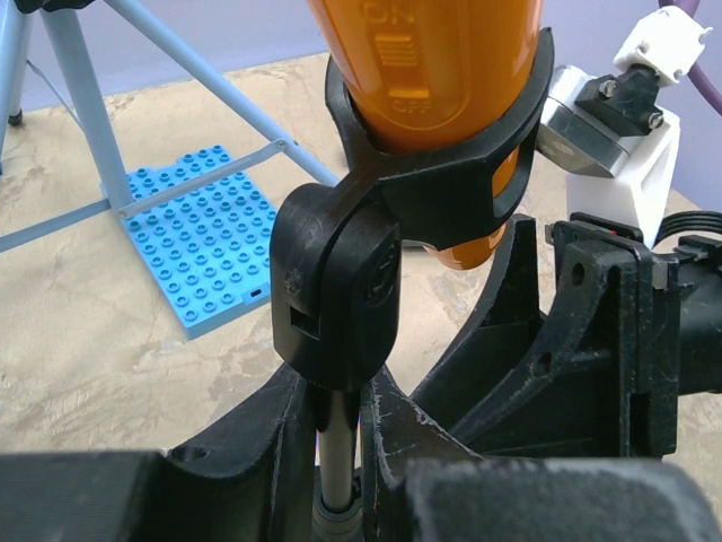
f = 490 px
Depth-wise, which is further back, the spot at pixel (108,229) or the spot at pixel (516,412)? The spot at pixel (108,229).
Please give distance of the spot at pixel (653,447) from the spot at pixel (516,412). Roughly 52 mm.
Give me the depth of the spot at pixel (256,369). Roughly 383 mm.
Which has more distance from the camera: the spot at pixel (653,447) or the spot at pixel (60,63)? The spot at pixel (60,63).
Tell which is farther away: the spot at pixel (662,375) or the spot at pixel (371,33). The spot at pixel (662,375).
If I drew a straight line from the spot at pixel (371,33) to the spot at pixel (108,229), how long would it be? Roughly 444 mm.
For the log: distance between the spot at pixel (256,369) and the spot at pixel (60,63)? Roughly 245 mm.
